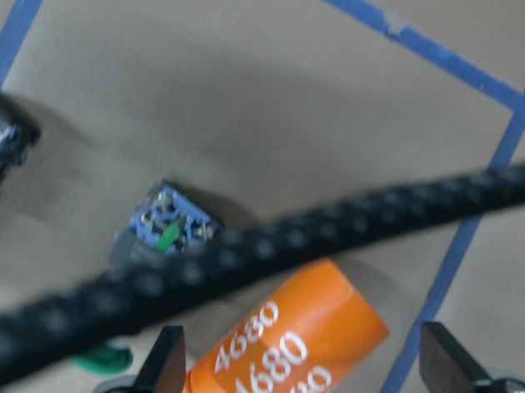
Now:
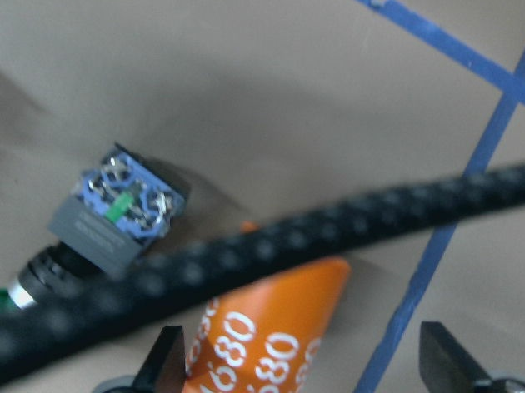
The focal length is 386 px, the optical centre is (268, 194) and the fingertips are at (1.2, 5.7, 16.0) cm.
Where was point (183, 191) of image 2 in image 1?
[221, 218]
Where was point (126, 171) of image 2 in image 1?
[172, 205]
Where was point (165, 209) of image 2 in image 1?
[206, 237]
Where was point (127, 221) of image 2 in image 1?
[175, 250]
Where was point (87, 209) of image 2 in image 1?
[139, 241]
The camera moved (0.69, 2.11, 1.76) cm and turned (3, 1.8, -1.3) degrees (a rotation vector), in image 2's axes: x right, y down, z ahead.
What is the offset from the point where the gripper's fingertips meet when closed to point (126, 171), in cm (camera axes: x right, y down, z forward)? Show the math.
In image 1: (172, 205)
Lens distortion: small
With the camera's turn undone = (172, 205) rotated by (-3, -1.8, 1.3) degrees = (158, 223)
Shift in y = 223 - 171 = 52 px
Pixels from centre = 223 - 194 = 29 px
Depth = (focal length * move down - pixels from centre * move ahead) / shift = (386 * 2.11 - 29 * 1.76) / 52 = (814.46 - 51.04) / 52 = 763.42 / 52 = 14.7 cm
Right of the camera = (x - centre x) * depth / focal length = (126 - 268) * 14.7 / 386 = -5.4 cm
Down from the camera = (y - centre y) * depth / focal length = (171 - 194) * 14.7 / 386 = -0.9 cm
Offset = (right, down, depth) - fingertips = (-5.4, -0.9, 14.7) - (1.2, 5.7, 16.0) = (-6.6, -6.6, -1.3) cm
Between the fingers? no
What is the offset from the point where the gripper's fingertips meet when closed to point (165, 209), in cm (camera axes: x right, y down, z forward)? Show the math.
In image 1: (206, 237)
Lens distortion: small
With the camera's turn undone = (206, 237) rotated by (-3, -1.8, 1.3) degrees = (192, 256)
Shift in y = 256 - 209 = 47 px
Pixels from centre = 256 - 194 = 62 px
Depth = (focal length * move down - pixels from centre * move ahead) / shift = (386 * 2.11 - 62 * 1.76) / 47 = (814.46 - 109.12) / 47 = 705.34 / 47 = 15.0 cm
Right of the camera = (x - centre x) * depth / focal length = (165 - 268) * 15.0 / 386 = -4.0 cm
Down from the camera = (y - centre y) * depth / focal length = (209 - 194) * 15.0 / 386 = 0.6 cm
Offset = (right, down, depth) - fingertips = (-4.0, 0.6, 15.0) - (1.2, 5.7, 16.0) = (-5.2, -5.1, -1.0) cm
Between the fingers? no
